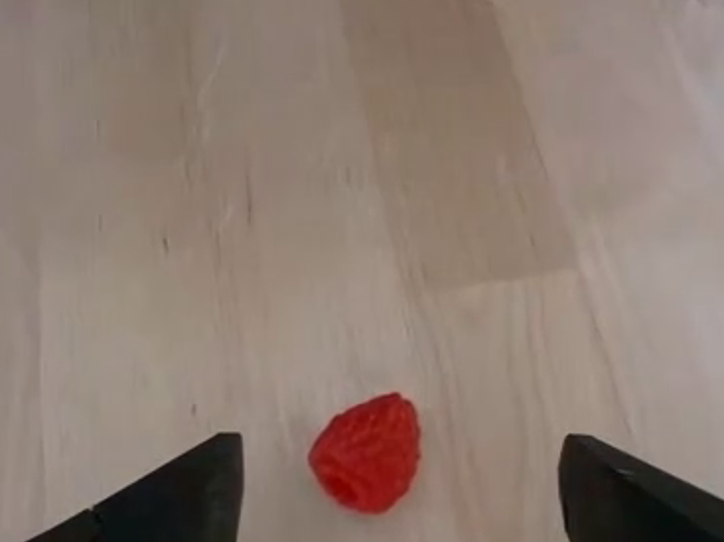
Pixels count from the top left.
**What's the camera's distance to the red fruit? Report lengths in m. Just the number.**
0.133

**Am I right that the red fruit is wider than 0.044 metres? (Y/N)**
N

